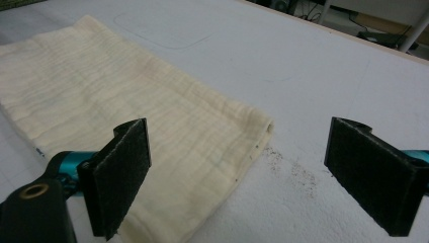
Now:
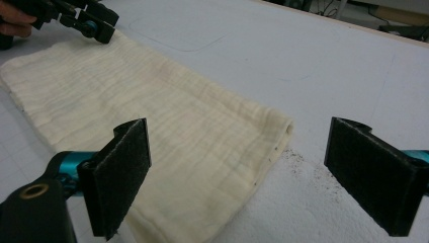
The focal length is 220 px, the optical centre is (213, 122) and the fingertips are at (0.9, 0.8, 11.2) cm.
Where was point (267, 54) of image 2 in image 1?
[251, 55]
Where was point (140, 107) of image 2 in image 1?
[124, 104]
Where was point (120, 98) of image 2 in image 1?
[104, 94]
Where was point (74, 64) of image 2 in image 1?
[55, 57]
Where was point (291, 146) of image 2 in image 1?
[272, 144]
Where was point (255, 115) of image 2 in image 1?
[238, 114]
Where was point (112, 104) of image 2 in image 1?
[96, 100]
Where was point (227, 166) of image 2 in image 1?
[209, 163]
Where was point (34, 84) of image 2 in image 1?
[12, 76]
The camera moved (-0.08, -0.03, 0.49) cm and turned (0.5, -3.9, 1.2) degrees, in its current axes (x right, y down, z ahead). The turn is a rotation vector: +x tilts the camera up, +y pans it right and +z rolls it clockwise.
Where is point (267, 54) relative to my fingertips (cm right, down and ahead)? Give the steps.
Same point in image 1: (251, 55)
Lens distortion: small
Without the rotation = (251, 55) rotated by (-0.5, 3.9, -1.2) degrees = (265, 55)
Parallax in x = 265 - 267 = -2 px, too small to triangulate
Estimated depth ≈ 28.2 cm
Right of the camera = (x - centre x) × depth / focal length = (267 - 213) × 28.2 / 220 = 6.9 cm
Down from the camera = (y - centre y) × depth / focal length = (54 - 122) × 28.2 / 220 = -8.7 cm
From the fingertips = (right, down, depth) - fingertips = (6.9, -8.7, 28.2) - (0.9, 0.8, 11.2) = (6.0, -9.5, 17.0) cm
Would closing now pinch that exact spot? no
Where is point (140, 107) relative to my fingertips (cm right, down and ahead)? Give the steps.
Same point in image 1: (124, 104)
Lens distortion: small
Without the rotation = (124, 104) rotated by (-0.5, 3.9, -1.2) degrees = (141, 108)
Parallax in x = 141 - 140 = 1 px, too small to triangulate
Estimated depth ≈ 20.8 cm
Right of the camera ≈ -7.0 cm
Down from the camera ≈ -1.3 cm
From the fingertips = (right, down, depth) - fingertips = (-7.0, -1.3, 20.8) - (0.9, 0.8, 11.2) = (-7.9, -2.1, 9.6) cm
Would closing now pinch that exact spot? no
